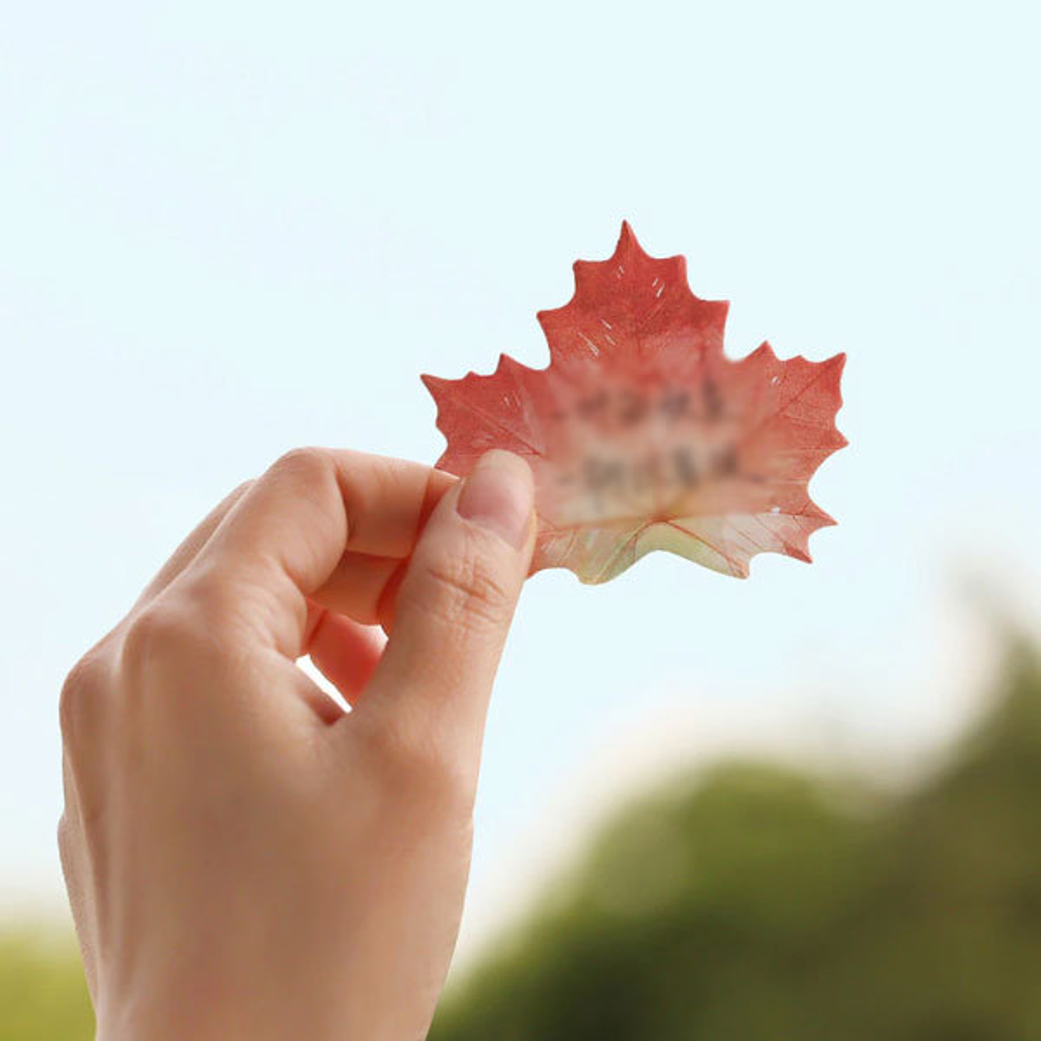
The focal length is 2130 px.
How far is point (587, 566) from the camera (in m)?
0.41
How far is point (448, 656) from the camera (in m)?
0.34
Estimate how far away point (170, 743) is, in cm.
32.9
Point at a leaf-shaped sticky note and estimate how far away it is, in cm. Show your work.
Position in the image: (653, 425)
Endpoints: (424, 377), (816, 467)
Apparent size = sqrt((816 - 424)^2 + (467 - 377)^2) = 402 px
Actual size: about 7.6 cm
Distance = focal length * actual size / apparent size = 2130 * 7.6 / 402 = 40.3 cm
